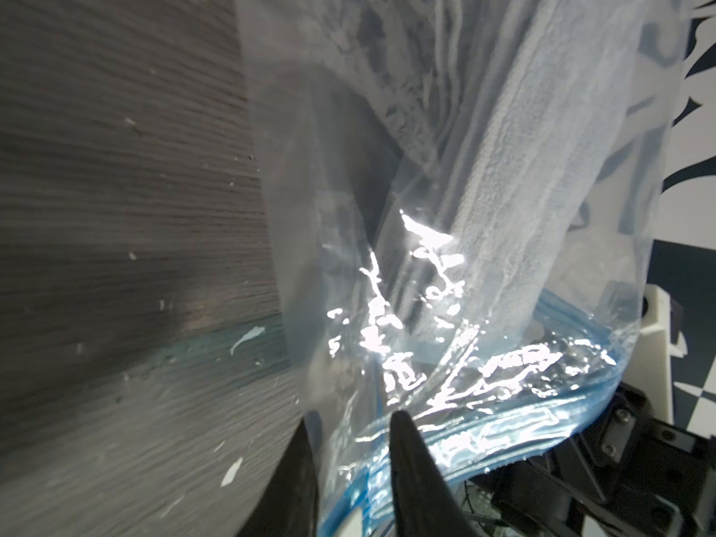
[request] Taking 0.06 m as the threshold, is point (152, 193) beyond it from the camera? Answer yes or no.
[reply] Yes
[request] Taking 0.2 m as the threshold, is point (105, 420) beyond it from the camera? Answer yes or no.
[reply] No
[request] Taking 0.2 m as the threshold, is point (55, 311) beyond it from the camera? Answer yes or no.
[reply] No
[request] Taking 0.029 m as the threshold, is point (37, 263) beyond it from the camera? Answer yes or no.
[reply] Yes
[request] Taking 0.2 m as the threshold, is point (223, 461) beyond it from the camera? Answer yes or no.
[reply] No
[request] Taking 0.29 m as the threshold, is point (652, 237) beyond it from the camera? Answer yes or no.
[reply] Yes
